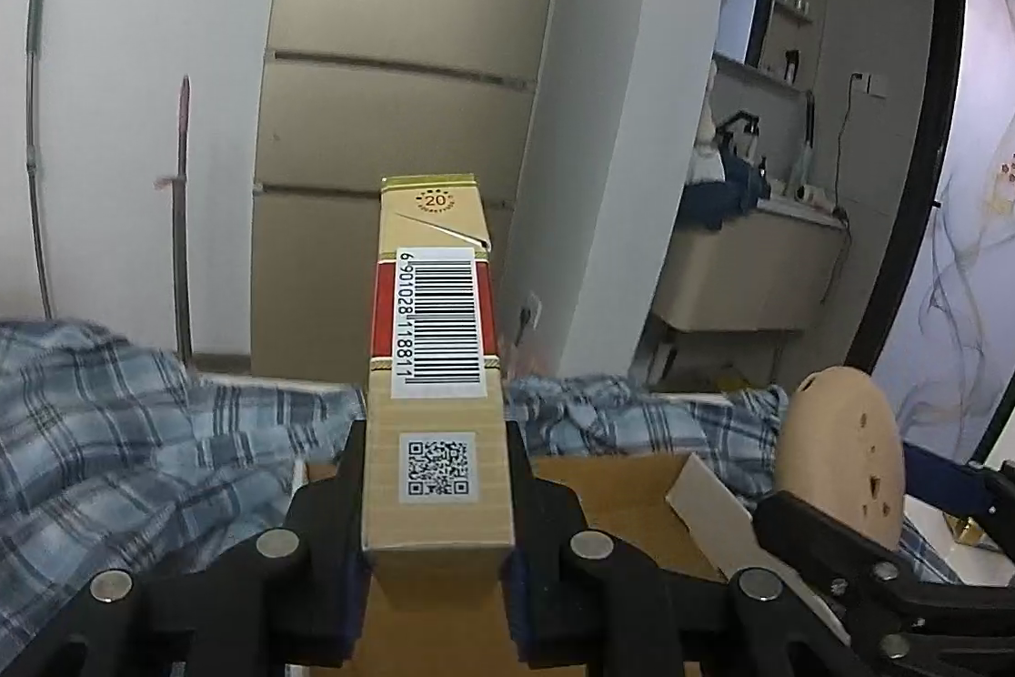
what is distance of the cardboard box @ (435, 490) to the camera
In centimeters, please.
around 7.9 centimeters

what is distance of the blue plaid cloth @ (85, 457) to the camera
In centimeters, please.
around 24.8 centimeters

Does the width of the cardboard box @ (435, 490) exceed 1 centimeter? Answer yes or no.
yes

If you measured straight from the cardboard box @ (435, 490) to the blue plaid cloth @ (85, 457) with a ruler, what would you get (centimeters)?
around 26.0 centimeters

